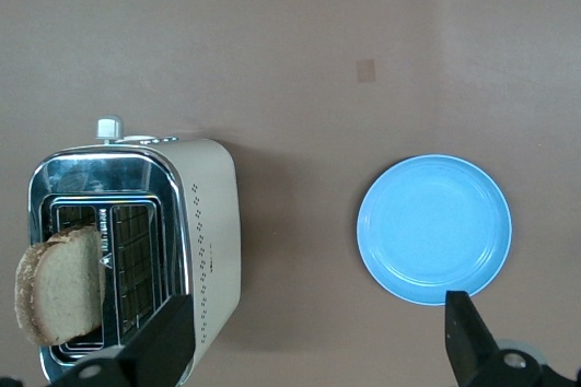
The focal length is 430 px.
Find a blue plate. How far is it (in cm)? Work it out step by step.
Position in the image: (434, 218)
Edges: (360, 252), (507, 205)
Apparent size = √((507 − 360)² + (252 − 205)²) = 154 px
Actual size ≈ 19.9 cm
Depth = focal length × actual size ÷ apparent size = 430 × 19.9 ÷ 154 = 55.6 cm
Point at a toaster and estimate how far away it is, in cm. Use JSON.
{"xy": [160, 198], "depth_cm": 39.5}
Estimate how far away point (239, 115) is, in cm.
57.1
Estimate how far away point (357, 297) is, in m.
0.581
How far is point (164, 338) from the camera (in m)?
0.125
